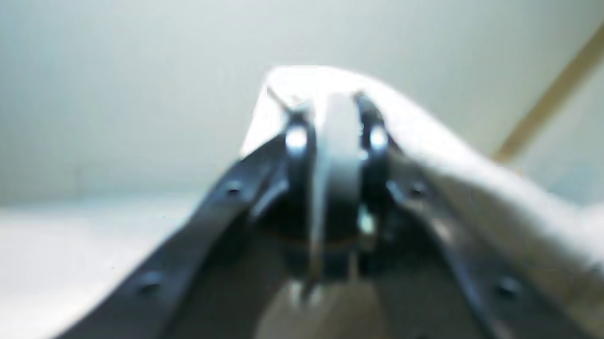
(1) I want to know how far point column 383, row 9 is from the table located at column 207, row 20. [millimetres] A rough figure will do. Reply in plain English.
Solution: The distance from point column 383, row 9 to the table located at column 207, row 20 is 188 millimetres.
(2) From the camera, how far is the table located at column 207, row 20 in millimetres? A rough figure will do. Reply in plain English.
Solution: From the viewpoint of this photo, the table located at column 207, row 20 is 416 millimetres away.
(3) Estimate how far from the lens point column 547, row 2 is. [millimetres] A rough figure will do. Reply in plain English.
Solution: From where the picture was taken, point column 547, row 2 is about 524 millimetres away.
